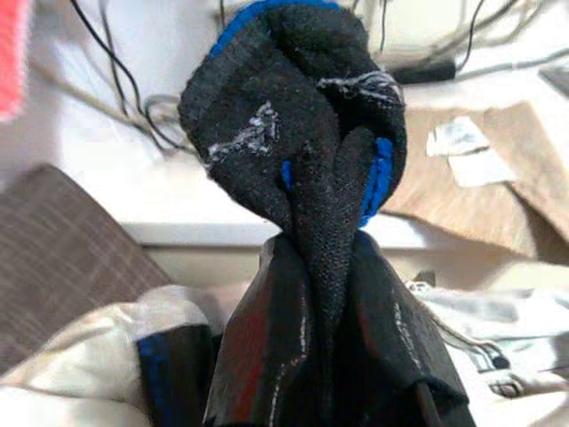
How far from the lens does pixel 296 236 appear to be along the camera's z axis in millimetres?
81

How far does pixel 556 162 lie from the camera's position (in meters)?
0.399

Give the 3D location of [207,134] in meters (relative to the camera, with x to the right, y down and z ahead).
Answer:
(-0.020, -0.020, 0.093)

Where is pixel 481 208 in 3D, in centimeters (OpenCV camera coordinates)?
(19.2, -0.5, 35.8)

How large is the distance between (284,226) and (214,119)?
0.034 meters

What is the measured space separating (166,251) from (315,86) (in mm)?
408

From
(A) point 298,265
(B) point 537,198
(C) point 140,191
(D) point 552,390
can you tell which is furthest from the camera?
(C) point 140,191

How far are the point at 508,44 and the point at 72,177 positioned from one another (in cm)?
79.9

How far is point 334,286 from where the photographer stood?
0.070 m

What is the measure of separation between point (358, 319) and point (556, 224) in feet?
1.152

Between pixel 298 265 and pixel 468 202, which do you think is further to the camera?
pixel 468 202

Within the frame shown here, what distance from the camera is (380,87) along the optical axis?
9.0 centimetres

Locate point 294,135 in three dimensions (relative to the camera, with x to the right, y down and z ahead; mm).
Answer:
(2, -19, 90)

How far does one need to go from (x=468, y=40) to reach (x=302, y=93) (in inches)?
30.84

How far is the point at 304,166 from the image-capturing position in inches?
3.41

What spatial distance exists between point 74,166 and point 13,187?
8.1cm

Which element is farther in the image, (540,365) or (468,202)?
(468,202)

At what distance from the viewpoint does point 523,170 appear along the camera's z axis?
395 mm

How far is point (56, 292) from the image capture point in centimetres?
36.1

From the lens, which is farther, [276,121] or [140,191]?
[140,191]

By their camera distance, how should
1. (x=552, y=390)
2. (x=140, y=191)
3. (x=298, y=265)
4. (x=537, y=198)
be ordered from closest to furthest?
(x=298, y=265) < (x=552, y=390) < (x=537, y=198) < (x=140, y=191)

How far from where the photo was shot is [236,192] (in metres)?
0.090

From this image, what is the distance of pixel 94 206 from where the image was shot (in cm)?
43.6
